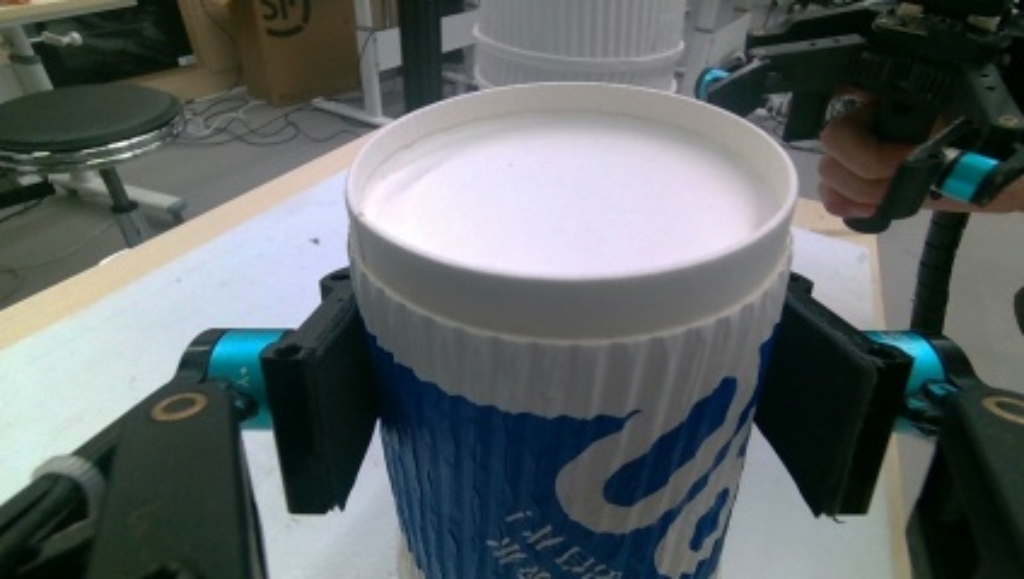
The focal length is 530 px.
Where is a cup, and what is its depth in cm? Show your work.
Pixel: (571, 211)
Edges: (368, 331), (771, 331)
Span in the image = 771 - 368 = 403 px
Actual span ≈ 5.6 cm
Distance = focal length * actual span / span in the image = 530 * 5.6 / 403 = 7.4 cm
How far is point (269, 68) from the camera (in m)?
2.352
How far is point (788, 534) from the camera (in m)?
0.263
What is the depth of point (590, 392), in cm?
6.2
